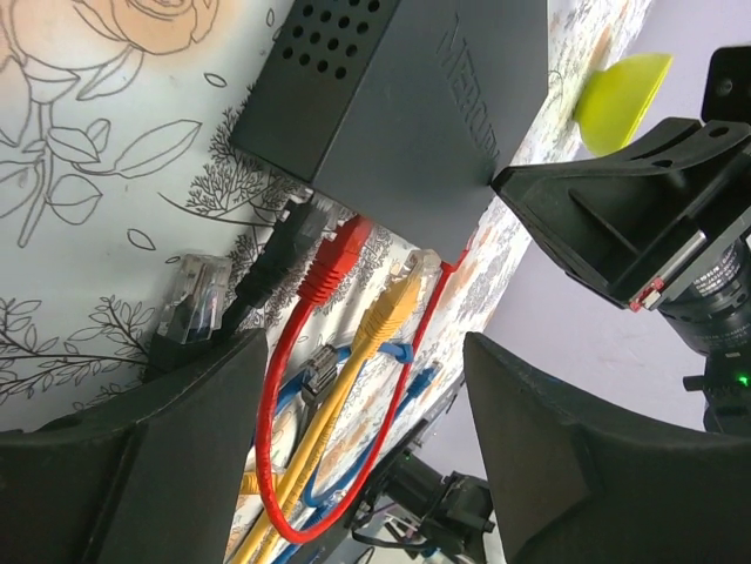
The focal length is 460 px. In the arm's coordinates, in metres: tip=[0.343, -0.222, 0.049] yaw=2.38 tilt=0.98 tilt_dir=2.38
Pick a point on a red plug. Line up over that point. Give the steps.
Red plug: at (337, 255)
Where the gripper would land: (286, 298)
Gap right in the image ~ 0.010 m
Gap up in the image ~ 0.023 m
Image right, in the arm's axes = (cos(yaw), sin(yaw)) = (cos(2.38), sin(2.38)) = (-0.724, 0.690)
Image up, in the arm's axes = (-sin(yaw), cos(yaw)) = (-0.690, -0.724)
Move = gap right * image right + gap up * image up = 0.010 * (-0.724, 0.690) + 0.023 * (-0.690, -0.724) = (-0.023, -0.010) m
New position = tip + move = (0.343, -0.222) + (-0.023, -0.010) = (0.320, -0.232) m
Distance to move = sqrt((-0.023)**2 + (-0.010)**2) = 0.025 m
Lined up before moving (within 0.02 m)? 0.025 >= 0.02, so no
